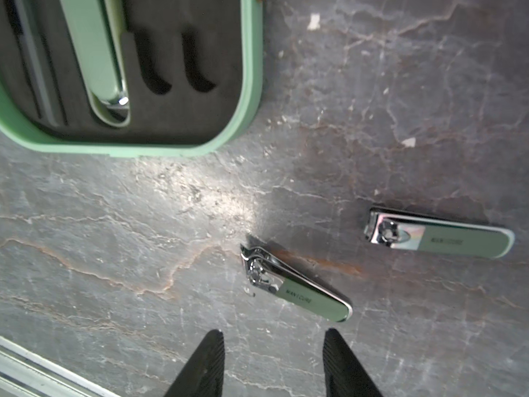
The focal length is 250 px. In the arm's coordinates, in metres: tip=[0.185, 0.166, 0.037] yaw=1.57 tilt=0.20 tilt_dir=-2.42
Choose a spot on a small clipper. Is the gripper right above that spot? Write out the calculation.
Small clipper: at (271, 275)
Spot straight below the gripper: (283, 299)
Gap right in the picture ≈ -0.006 m
Gap up in the picture ≈ 0.013 m
Picture right, in the arm's axes = (cos(yaw), sin(yaw)) = (cos(1.57), sin(1.57)) = (0.001, 1.000)
Picture up, in the arm's axes = (-sin(yaw), cos(yaw)) = (-1.000, 0.001)
Move = gap right * picture right + gap up * picture up = -0.006 * (0.001, 1.000) + 0.013 * (-1.000, 0.001) = (-0.013, -0.006) m
Target = tip + move = (0.185, 0.166) + (-0.013, -0.006) = (0.172, 0.160) m
Distance to move = sqrt((-0.013)^2 + (-0.006)^2) = 0.014 m
Lined up (within 0.02 m)? 0.014 < 0.02, so yes
